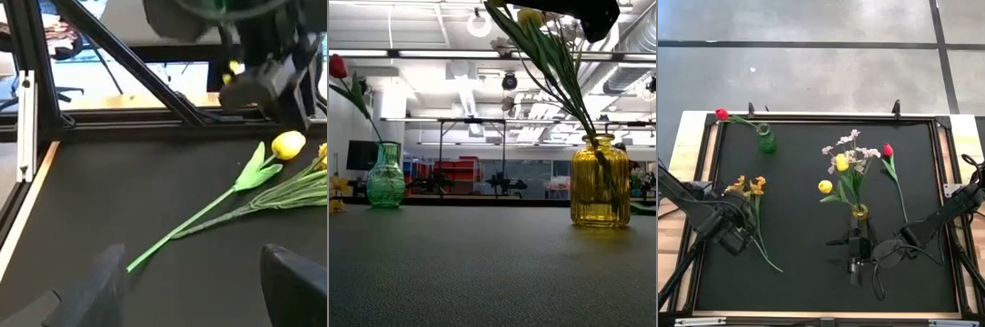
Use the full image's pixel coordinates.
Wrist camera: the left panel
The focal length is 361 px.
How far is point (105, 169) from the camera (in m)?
0.480
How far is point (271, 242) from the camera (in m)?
0.367
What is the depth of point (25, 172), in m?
0.463
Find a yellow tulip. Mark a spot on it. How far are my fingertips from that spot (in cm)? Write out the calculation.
Where the fingertips would meet: at (203, 260), depth ≈ 10.9 cm
Yellow tulip: at (286, 143), depth ≈ 47.8 cm
Forward = object depth − fingertip depth = 47.8 − 10.9 = 36.9 cm
Right of the fingertips ≈ 14.6 cm
Down from the fingertips ≈ -9.2 cm
Distance = √(forward² + right² + down²) = √(36.9² + 14.6² + (-9.2)²) = 40.7 cm
